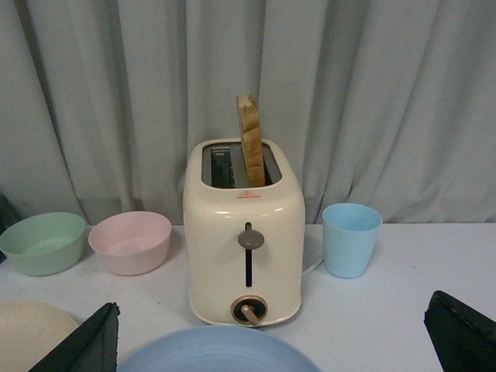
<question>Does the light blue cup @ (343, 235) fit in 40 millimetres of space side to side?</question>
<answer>nope</answer>
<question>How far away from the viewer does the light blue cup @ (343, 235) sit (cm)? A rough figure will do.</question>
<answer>approximately 47 centimetres</answer>
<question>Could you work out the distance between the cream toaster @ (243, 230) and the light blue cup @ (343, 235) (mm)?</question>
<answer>approximately 171 millimetres</answer>
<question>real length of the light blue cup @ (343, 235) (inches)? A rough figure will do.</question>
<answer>approximately 4 inches</answer>
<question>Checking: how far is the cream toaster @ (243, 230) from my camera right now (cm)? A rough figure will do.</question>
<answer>approximately 36 centimetres</answer>
